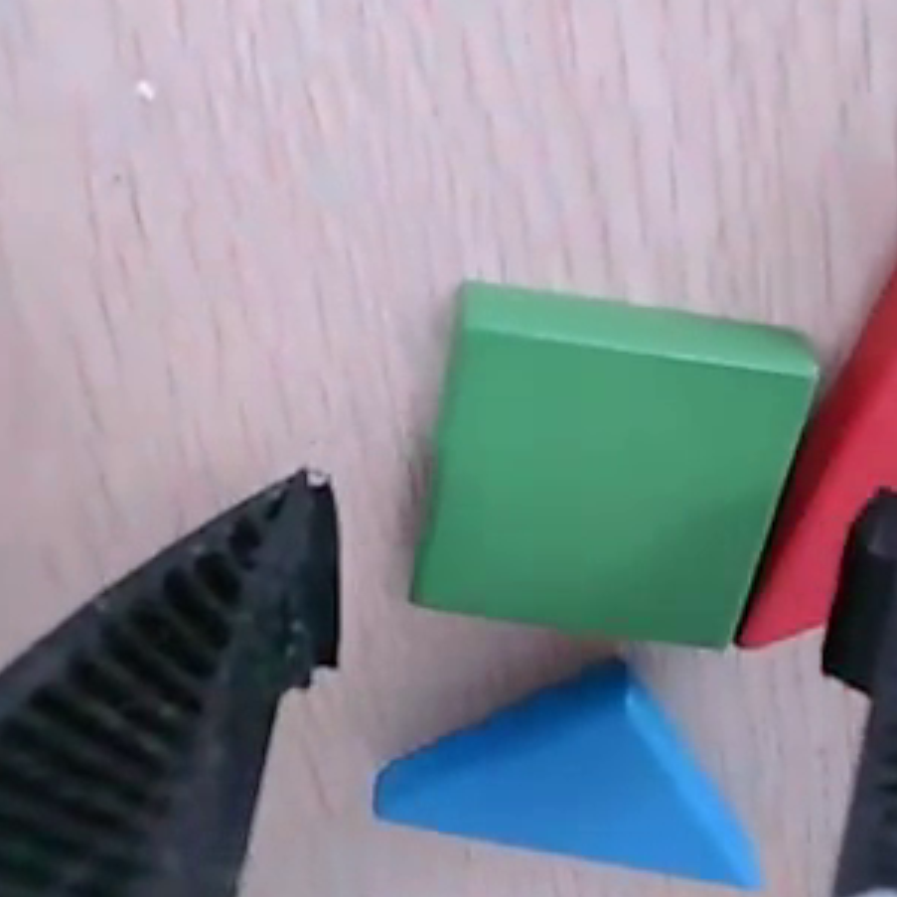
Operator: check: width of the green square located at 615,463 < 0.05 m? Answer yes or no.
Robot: yes
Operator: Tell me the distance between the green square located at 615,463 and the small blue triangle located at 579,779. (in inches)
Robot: I get 1.7 in.
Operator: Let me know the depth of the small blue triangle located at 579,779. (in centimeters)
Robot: It's 15.6 cm away.
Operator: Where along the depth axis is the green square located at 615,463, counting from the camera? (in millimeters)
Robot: Approximately 137 mm.
